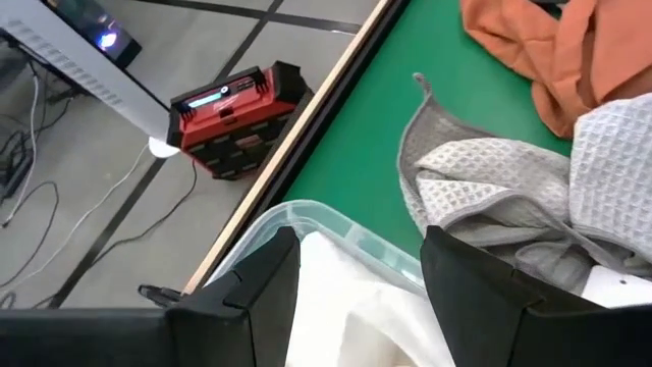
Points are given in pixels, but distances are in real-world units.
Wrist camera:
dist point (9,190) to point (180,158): 1.31 meters.
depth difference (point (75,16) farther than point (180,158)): 0.30 meters.
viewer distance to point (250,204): 0.37 meters.
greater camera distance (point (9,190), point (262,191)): Point (9,190).
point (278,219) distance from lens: 0.19 meters.
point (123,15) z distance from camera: 2.60 meters.
